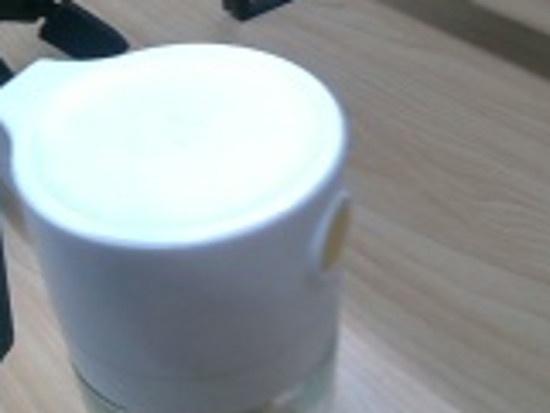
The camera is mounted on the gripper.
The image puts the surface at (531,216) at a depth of 26 cm.
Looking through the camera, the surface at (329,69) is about 33 cm away.
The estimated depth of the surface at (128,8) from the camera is 37 cm.
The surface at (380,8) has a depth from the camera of 37 cm.
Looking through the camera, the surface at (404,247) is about 25 cm away.
